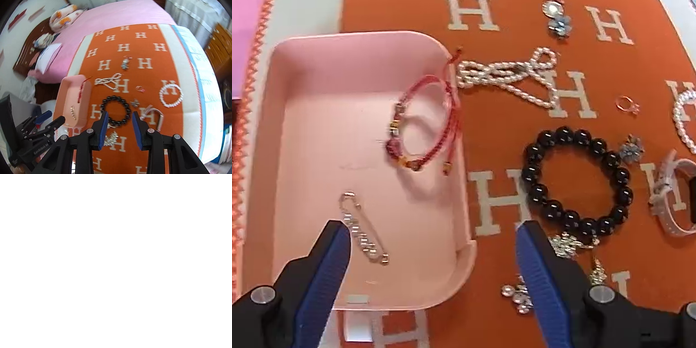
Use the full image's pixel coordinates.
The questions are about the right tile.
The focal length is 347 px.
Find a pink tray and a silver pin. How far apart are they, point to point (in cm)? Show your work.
Pink tray: at (353, 93), depth ≈ 26.4 cm
Silver pin: at (362, 229), depth ≈ 22.3 cm
Difference in the image plane ≈ 9.6 cm
Depth difference = 26.4 − 22.3 = 4.1 cm
Total distance = √(difference in the image plane² + depth difference²) = √(9.6² + 4.1²) = 10.4 cm
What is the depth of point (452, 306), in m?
0.209
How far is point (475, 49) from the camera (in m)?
0.294
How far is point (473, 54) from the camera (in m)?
0.291
